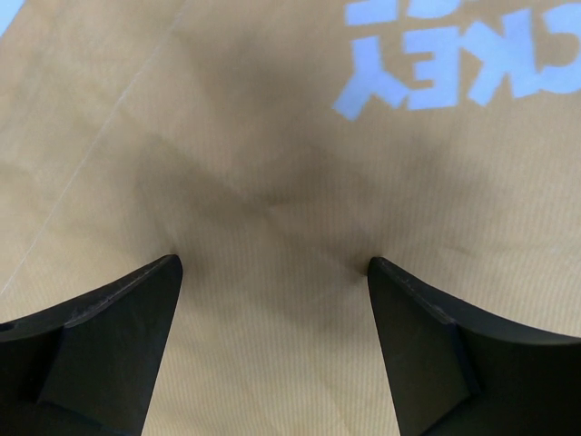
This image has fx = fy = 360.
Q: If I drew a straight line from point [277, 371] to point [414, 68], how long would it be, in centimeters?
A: 14.2 centimetres
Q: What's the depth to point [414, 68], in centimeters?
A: 11.3 centimetres
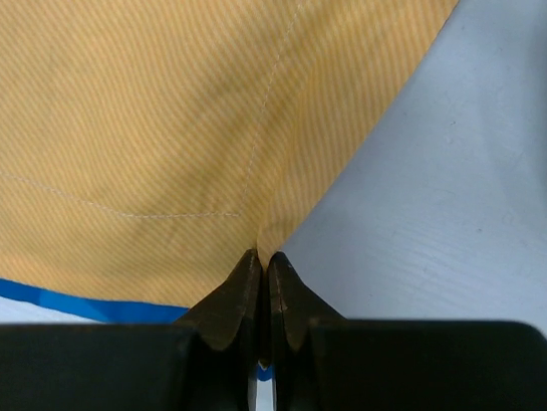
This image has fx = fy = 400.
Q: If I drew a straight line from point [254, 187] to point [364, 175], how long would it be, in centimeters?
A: 4.0 centimetres
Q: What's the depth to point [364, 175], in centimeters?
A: 14.2 centimetres
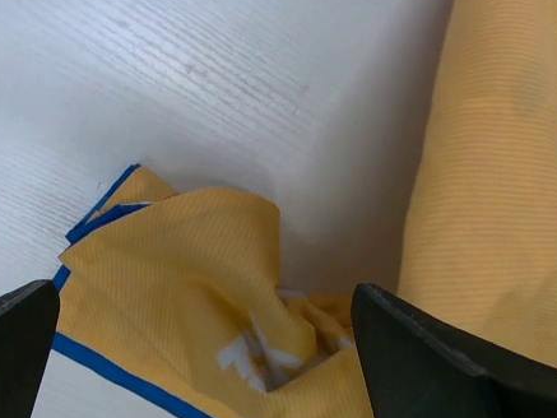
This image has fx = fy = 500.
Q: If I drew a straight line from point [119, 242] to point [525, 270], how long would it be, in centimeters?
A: 17.7 centimetres
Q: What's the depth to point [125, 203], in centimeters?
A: 25.6 centimetres
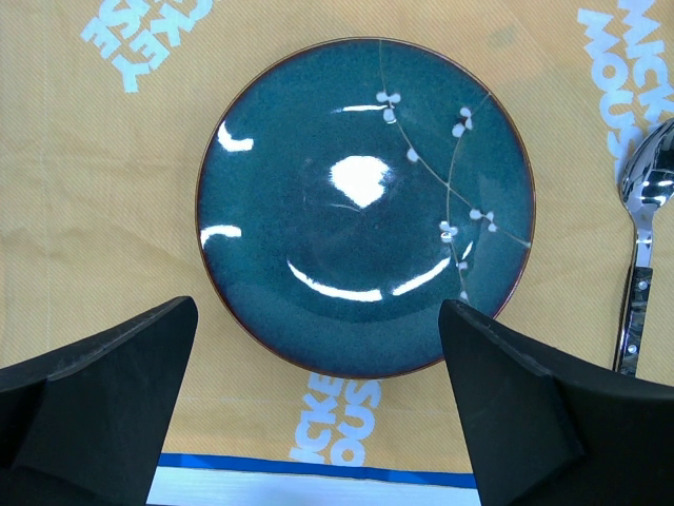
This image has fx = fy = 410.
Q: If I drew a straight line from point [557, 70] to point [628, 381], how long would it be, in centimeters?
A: 26.8 centimetres
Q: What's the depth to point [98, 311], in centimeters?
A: 28.8 centimetres
